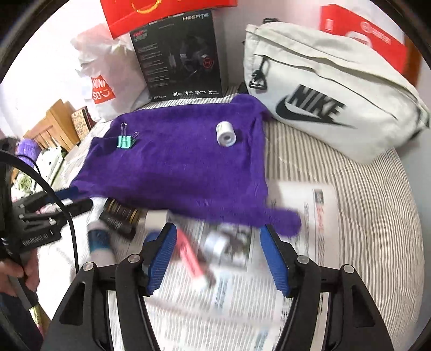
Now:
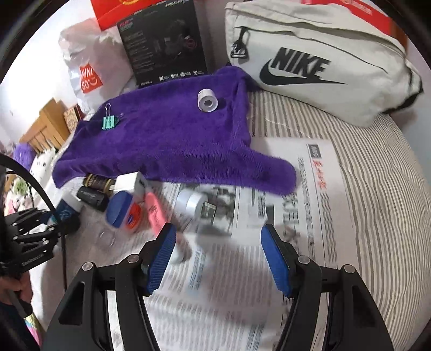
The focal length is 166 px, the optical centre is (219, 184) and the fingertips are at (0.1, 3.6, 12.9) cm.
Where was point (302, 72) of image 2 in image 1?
[317, 112]
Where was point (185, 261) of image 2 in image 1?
[211, 287]
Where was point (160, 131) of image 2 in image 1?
[178, 163]
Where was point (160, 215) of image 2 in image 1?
[189, 251]
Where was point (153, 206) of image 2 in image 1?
[183, 242]
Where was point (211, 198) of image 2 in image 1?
[232, 239]
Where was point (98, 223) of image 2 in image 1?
[126, 250]
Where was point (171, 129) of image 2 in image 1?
[189, 161]
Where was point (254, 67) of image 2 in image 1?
[272, 99]
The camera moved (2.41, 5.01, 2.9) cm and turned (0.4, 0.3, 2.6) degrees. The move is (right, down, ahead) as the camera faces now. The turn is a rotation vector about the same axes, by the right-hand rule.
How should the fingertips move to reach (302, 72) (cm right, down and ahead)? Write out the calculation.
Same point in image 1: (317, 112)
Lens distortion: too large to triangulate
Estimated depth ≈ 18.8 cm
Right of the camera ≈ 12.7 cm
Down from the camera ≈ -17.1 cm
Offset = (right, down, depth) − fingertips = (12.7, -17.1, 18.8) − (0.1, 3.6, 12.9) = (12.6, -20.7, 5.9) cm
Between the fingers? no
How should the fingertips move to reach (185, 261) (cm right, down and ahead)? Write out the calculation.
Same point in image 1: (211, 287)
Lens distortion: large, but it has little effect on this depth
Corrected for the turn = (211, 287) rotated by (-0.4, -0.3, -2.6) degrees = (215, 289)
Shift in x = 215 − 185 = 30 px
Pixels from centre = 215 − 219 = -4 px
Depth = (focal length × move right − pixels from centre × move ahead) / shift = (166 × 2.41 − (-4) × 2.9) / 30 = (400.06 − (-11.6)) / 30 = 411.66 / 30 = 13.7 cm
Right of the camera ≈ -3.0 cm
Down from the camera ≈ 7.0 cm
Offset = (right, down, depth) − fingertips = (-3.0, 7.0, 13.7) − (0.1, 3.6, 12.9) = (-3.1, 3.4, 0.8) cm
Between the fingers? no
